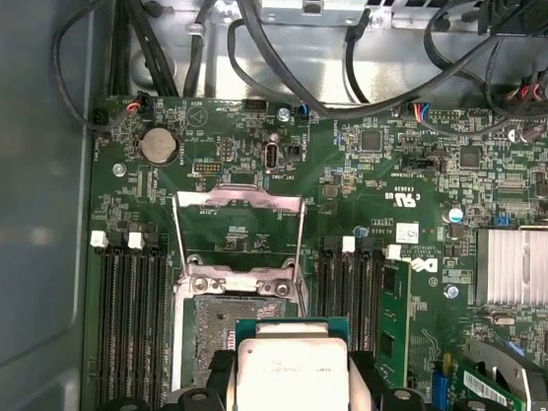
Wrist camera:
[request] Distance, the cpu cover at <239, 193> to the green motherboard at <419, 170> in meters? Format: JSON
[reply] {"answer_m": 0.105}
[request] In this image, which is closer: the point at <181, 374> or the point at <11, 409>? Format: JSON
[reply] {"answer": "point at <11, 409>"}
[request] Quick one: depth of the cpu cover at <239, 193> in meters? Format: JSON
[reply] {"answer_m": 0.223}
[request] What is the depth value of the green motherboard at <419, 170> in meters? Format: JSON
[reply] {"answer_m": 0.228}
